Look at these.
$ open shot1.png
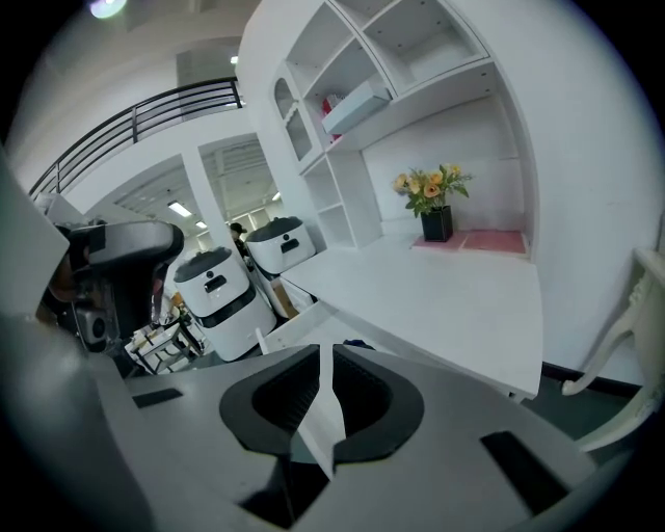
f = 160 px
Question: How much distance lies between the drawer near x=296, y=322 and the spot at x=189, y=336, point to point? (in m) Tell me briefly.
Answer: approx 2.395 m

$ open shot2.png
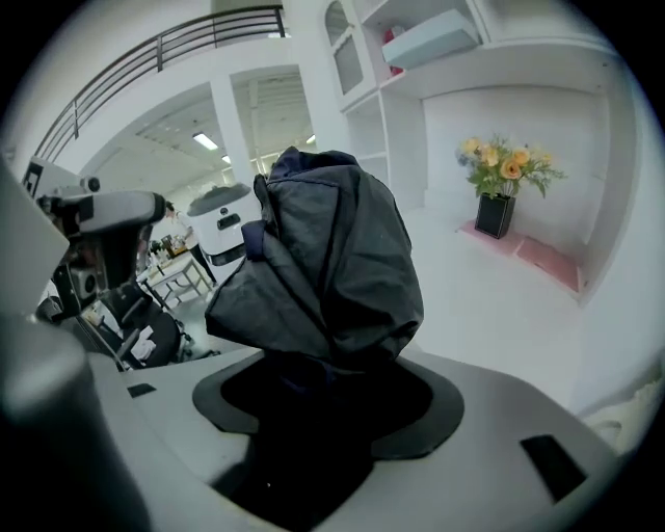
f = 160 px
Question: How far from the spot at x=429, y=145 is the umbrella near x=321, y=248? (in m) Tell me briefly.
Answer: About 0.831 m apart.

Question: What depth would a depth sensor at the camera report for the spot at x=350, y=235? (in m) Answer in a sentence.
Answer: I'd estimate 0.073 m.

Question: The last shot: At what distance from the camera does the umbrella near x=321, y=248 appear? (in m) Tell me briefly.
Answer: Close to 0.075 m.

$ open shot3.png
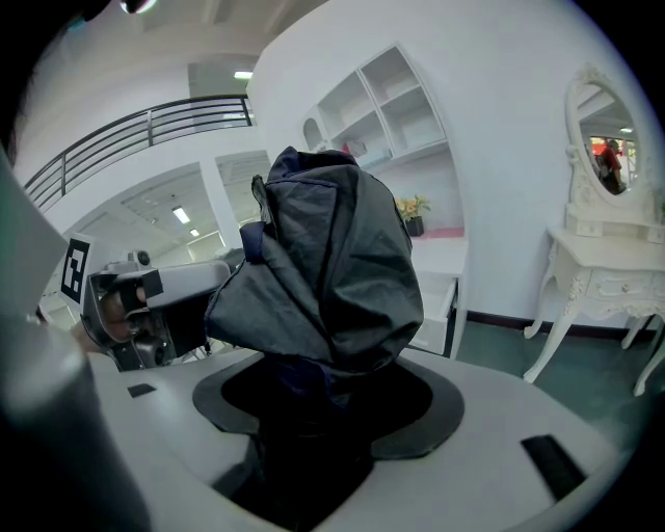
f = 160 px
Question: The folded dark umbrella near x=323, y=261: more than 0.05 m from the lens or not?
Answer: yes

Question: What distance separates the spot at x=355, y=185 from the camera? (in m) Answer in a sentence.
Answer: I'd estimate 0.074 m.

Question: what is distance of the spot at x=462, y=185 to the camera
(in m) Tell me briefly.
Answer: About 0.577 m from the camera.

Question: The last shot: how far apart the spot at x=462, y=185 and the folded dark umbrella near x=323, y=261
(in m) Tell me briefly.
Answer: ~0.902 m

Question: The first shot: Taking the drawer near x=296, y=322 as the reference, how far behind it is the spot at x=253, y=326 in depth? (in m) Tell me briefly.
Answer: Something like 0.646 m.

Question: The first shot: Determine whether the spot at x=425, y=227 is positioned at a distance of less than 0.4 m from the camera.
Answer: no

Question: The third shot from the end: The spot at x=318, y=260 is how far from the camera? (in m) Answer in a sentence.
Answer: The depth is 0.898 m.

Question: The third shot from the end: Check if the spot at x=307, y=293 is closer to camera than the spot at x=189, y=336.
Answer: yes

